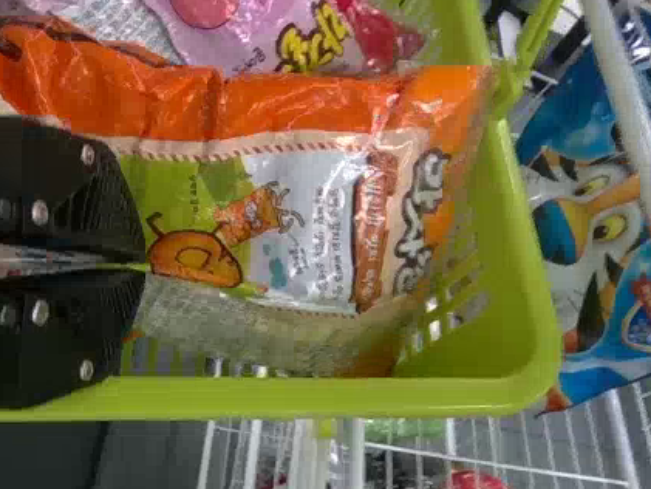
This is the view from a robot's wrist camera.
What is the depth value of the point at (558,42)?
The picture puts the point at (558,42) at a depth of 228.3cm.

Give me the range from the camera to the point at (631,288).
The camera sees the point at (631,288) at a depth of 39.7cm.

Which is closest to the camera between the point at (551,62) and the point at (600,180)?
When the point at (551,62) and the point at (600,180) are compared by distance to the camera, the closer is the point at (600,180).

Would you say the point at (630,220) sits under 56cm away from the camera?
Yes.

distance from the point at (558,42) to the point at (630,220)?
Measured point to point, the point at (558,42) and the point at (630,220) are 213.3cm apart.

